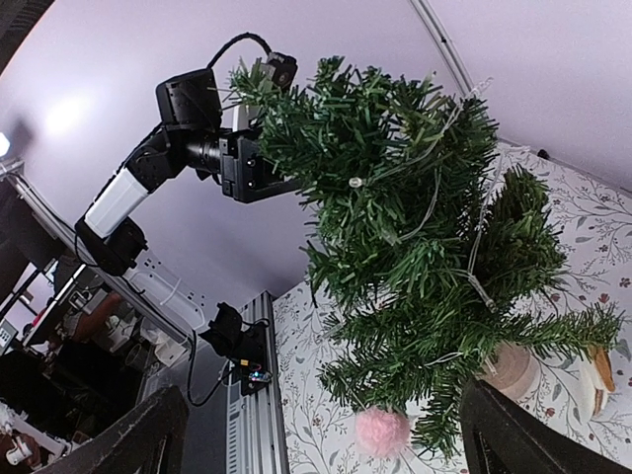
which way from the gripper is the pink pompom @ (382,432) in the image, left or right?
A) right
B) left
A
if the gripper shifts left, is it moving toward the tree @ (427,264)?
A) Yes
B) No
B
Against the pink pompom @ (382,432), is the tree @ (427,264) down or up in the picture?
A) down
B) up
B
